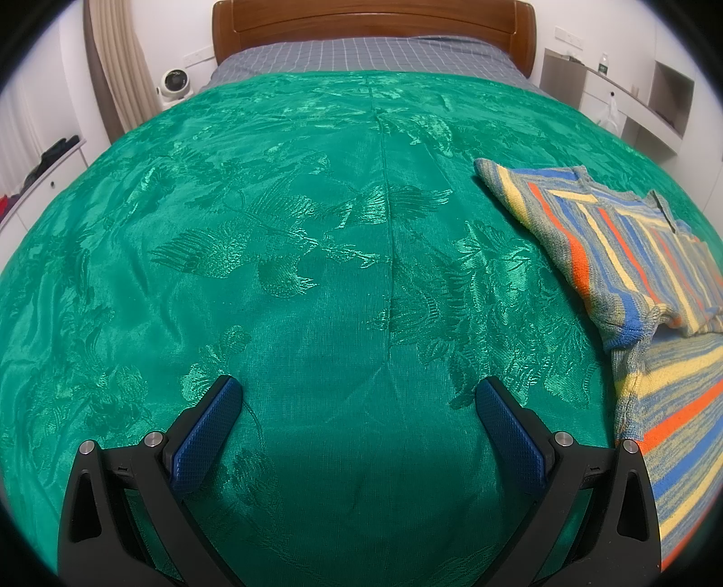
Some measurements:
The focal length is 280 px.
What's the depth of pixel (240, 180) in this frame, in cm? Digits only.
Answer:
17.0
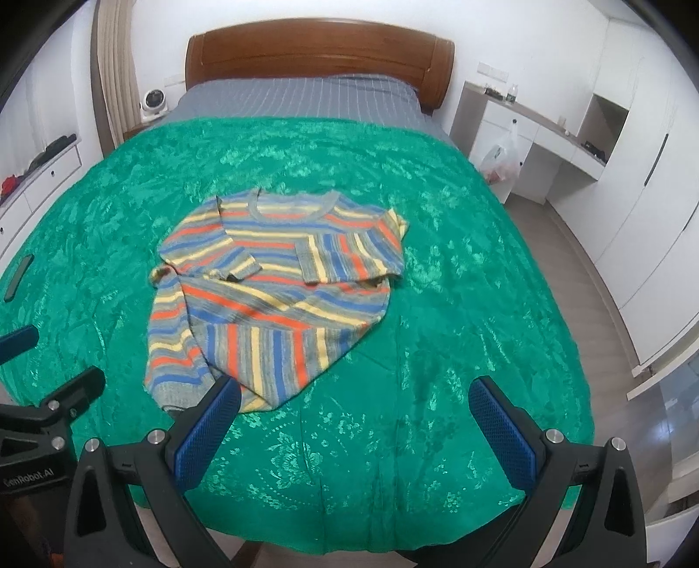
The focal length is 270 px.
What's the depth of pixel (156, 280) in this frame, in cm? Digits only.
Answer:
31.5
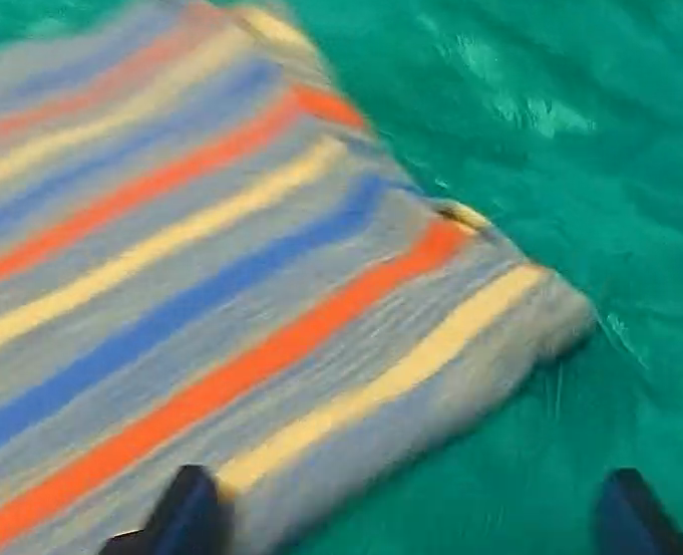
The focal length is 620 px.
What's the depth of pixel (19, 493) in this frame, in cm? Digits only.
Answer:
13.8
